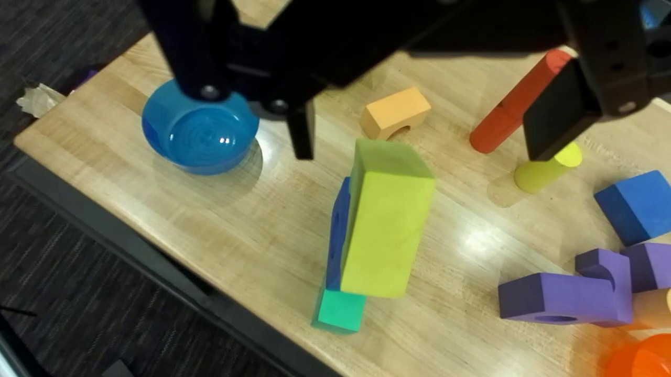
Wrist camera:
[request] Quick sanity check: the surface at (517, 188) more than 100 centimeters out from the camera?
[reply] No.
